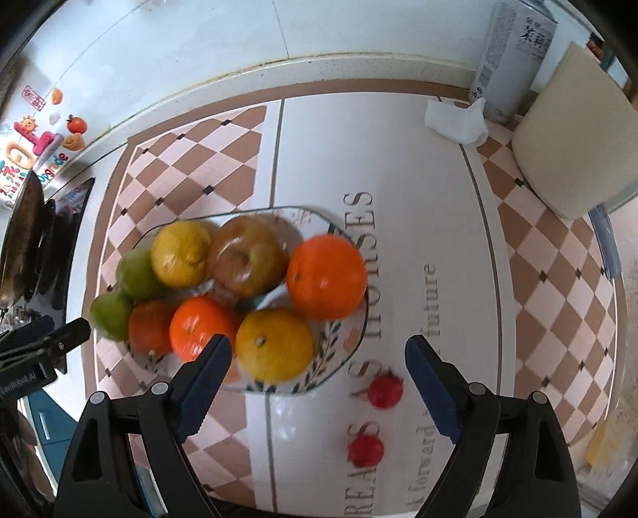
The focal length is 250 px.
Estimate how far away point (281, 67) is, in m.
0.26
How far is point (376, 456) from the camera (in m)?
0.16
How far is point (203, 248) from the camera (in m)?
0.19
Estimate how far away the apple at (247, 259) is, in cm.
18.3
